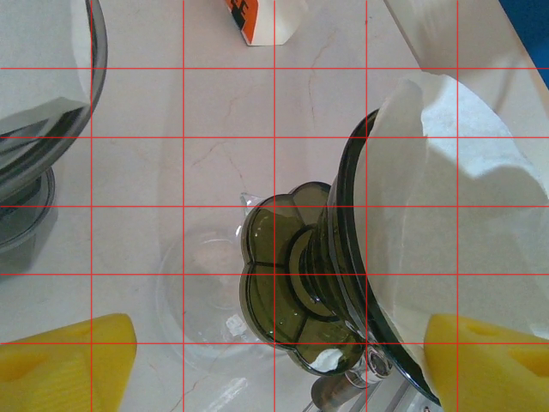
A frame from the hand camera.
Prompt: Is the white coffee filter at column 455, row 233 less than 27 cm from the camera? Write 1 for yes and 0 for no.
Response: 1

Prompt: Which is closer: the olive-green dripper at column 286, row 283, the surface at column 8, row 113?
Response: surface at column 8, row 113

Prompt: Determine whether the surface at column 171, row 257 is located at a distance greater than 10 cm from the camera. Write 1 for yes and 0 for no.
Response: 1

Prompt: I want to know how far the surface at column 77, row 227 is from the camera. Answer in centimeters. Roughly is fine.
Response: 22

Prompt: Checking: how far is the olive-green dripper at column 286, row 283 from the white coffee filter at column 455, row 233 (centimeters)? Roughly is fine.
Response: 8

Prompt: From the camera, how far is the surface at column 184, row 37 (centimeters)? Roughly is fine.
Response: 32

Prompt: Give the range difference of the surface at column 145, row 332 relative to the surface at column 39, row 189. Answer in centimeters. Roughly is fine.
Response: 9

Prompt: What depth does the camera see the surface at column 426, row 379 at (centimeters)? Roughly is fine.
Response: 9

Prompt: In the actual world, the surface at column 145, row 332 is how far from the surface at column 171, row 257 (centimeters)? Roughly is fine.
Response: 5

